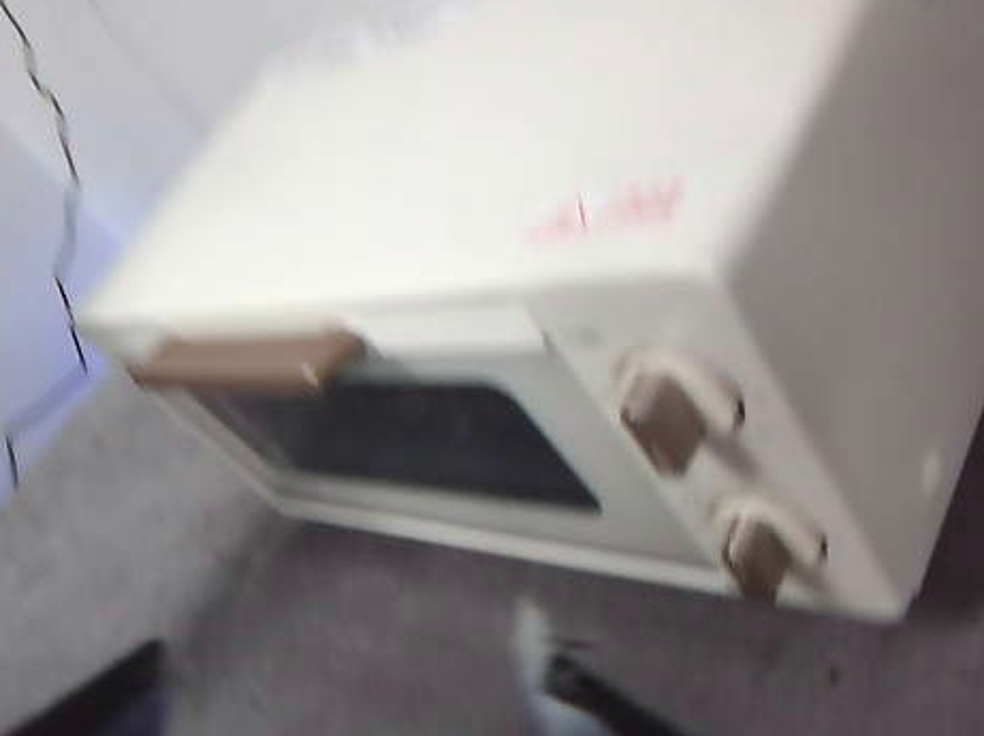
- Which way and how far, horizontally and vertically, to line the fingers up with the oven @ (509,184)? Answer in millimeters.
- right: 52 millimetres and up: 48 millimetres
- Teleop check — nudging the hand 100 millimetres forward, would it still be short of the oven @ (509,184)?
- yes
